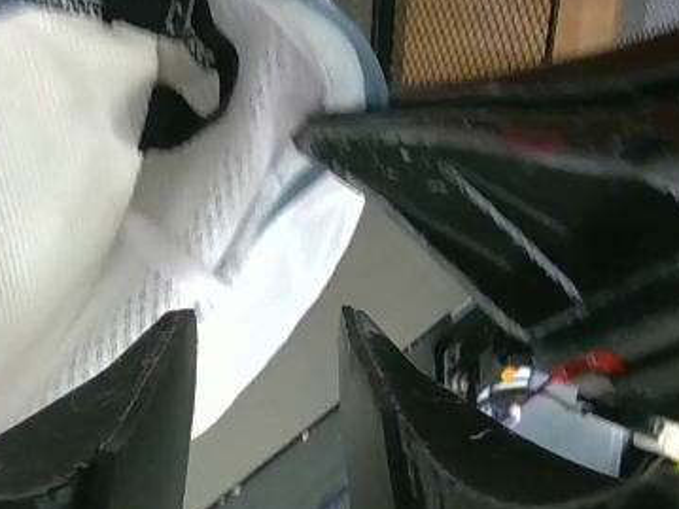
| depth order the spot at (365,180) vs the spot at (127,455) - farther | The spot at (365,180) |
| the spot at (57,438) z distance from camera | 8.1 centimeters |
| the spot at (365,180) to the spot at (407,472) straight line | 12.2 centimeters |
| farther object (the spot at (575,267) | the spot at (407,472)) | The spot at (575,267) |
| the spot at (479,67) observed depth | 43.9 centimeters |
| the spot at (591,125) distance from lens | 16.1 centimeters |
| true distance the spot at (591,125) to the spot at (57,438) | 12.6 centimeters |
